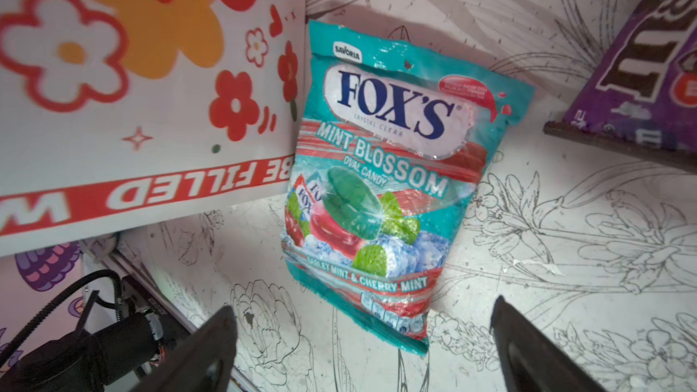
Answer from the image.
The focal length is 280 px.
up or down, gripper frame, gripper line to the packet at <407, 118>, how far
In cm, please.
up 4.4 centimetres
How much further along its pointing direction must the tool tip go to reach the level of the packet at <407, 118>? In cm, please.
7.6 centimetres
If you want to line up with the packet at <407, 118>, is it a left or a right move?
right
